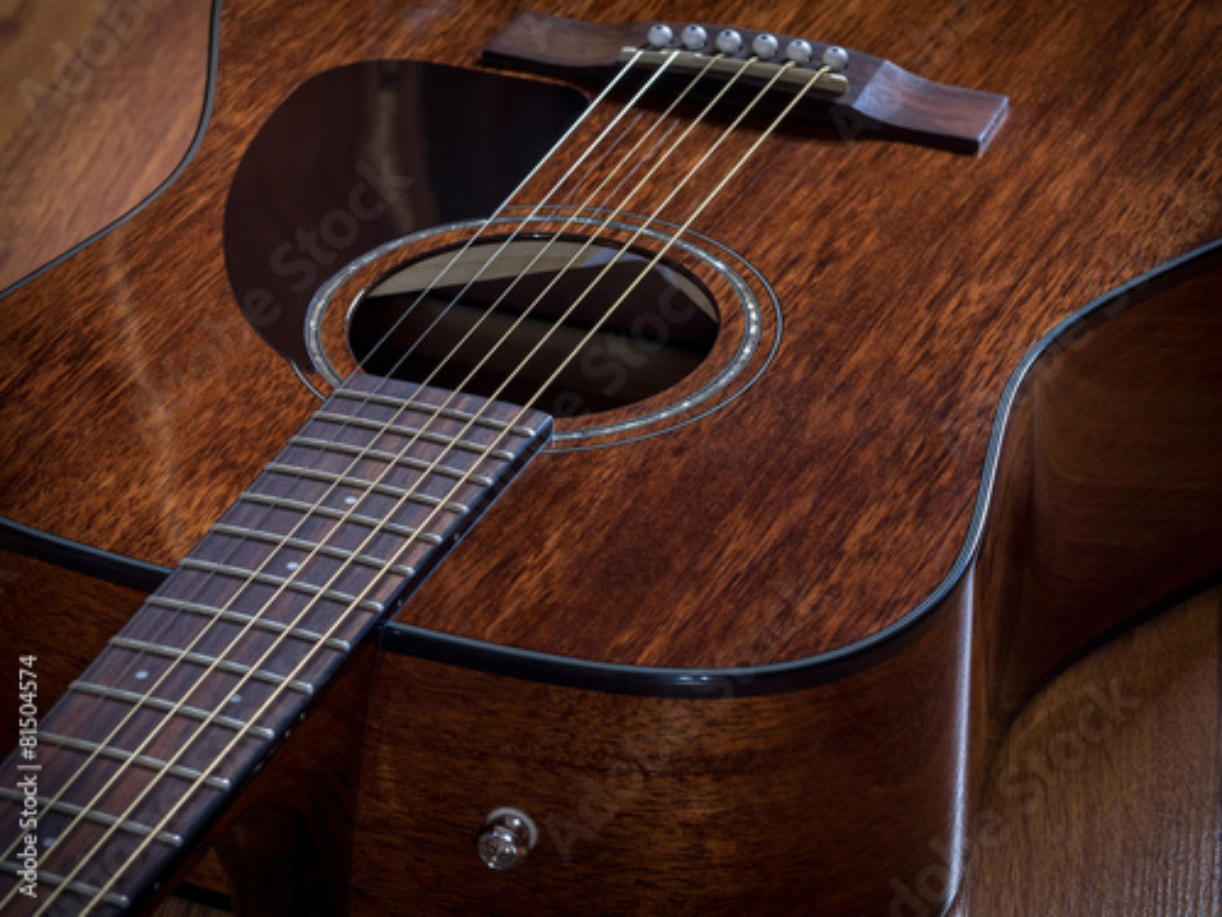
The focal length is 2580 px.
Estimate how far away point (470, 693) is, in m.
0.597
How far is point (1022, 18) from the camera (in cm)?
79.9
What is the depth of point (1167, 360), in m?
0.725
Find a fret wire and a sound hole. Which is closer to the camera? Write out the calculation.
Fret wire: pixel (340, 517), depth ≈ 61.7 cm
Sound hole: pixel (536, 326), depth ≈ 74.9 cm
Depths: 61.7 < 74.9
Closer to the camera: fret wire
